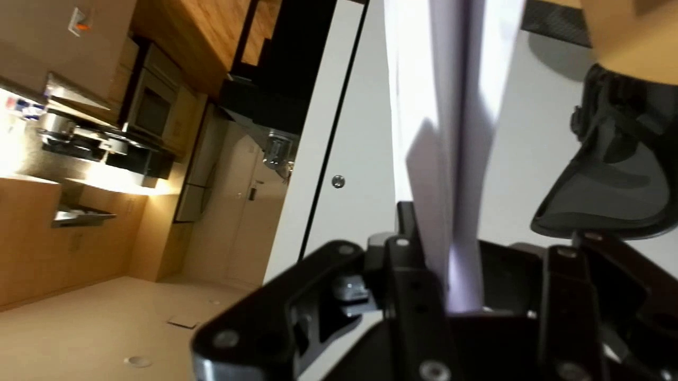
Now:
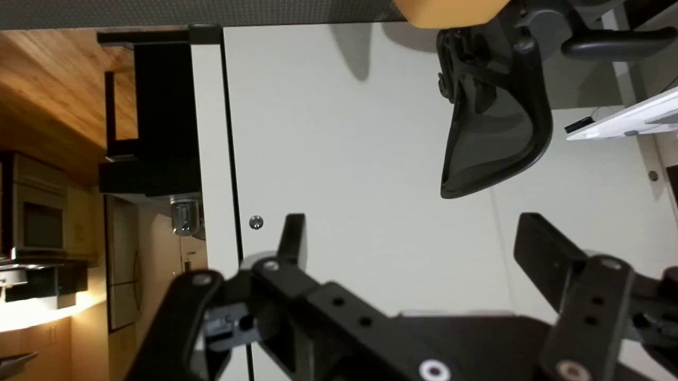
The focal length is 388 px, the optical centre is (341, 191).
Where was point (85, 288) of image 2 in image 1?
[166, 177]
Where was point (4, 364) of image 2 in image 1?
[89, 214]
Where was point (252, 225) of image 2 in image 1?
[333, 183]
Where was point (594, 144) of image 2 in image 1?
out of view
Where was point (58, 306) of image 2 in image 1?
[142, 183]
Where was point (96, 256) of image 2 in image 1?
[183, 154]
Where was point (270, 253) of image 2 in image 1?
[340, 214]
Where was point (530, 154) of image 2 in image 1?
[654, 225]
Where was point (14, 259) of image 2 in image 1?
[123, 132]
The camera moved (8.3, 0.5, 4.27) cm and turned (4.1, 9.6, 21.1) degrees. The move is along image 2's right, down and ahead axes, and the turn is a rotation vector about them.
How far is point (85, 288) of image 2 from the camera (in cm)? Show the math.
Match in image 1: (166, 177)
Lens distortion: small
With the camera's turn undone = (166, 177) rotated by (-4.1, -9.6, -21.1) degrees = (94, 287)
Parallax in x = 94 - 85 = 9 px, too small to triangulate
Depth by eye ≈ 475.2 cm
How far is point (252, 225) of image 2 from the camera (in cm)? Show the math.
Match in image 1: (333, 183)
Lens distortion: small
With the camera's turn undone = (333, 183) rotated by (-4.1, -9.6, -21.1) degrees = (271, 226)
Parallax in x = 271 - 252 = 19 px
Pixels from centre = 271 - 341 = -70 px
Depth = (focal length · move right - pixels from centre · move ahead) / parallax = (388 · 8.3 - (-70) · 4.27) / 19 = (3220.4 - (-298.9)) / 19 = 3519.3 / 19 = 185.2 cm
